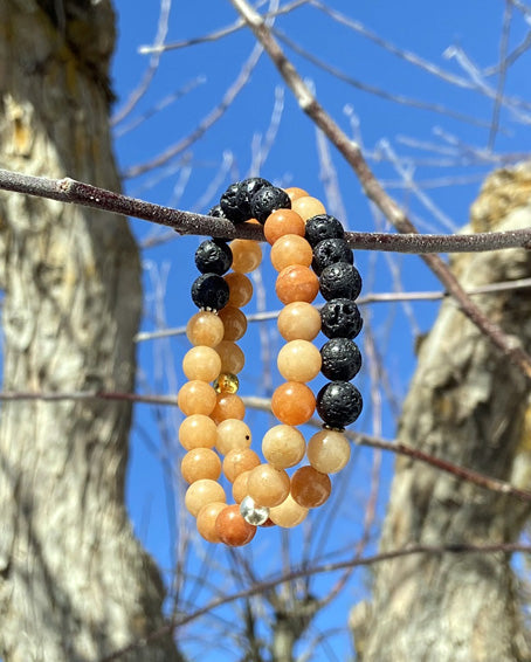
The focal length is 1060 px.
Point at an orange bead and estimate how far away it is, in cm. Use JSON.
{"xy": [296, 284], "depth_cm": 19.5}
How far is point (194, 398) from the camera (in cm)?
20.8
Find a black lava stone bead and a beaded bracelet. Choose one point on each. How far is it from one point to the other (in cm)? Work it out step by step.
Black lava stone bead: pixel (339, 404), depth ≈ 18.5 cm
Beaded bracelet: pixel (294, 364), depth ≈ 19.1 cm
Gap in the image plane ≈ 1.0 cm
Depth gap = 19.1 − 18.5 = 0.6 cm
Total distance = √(gap in the image plane² + depth gap²) = √(1.0² + 0.6²) = 1.2 cm
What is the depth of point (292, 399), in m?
0.190
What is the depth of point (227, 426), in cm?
20.8
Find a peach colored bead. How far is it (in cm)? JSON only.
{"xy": [292, 404], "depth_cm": 19.0}
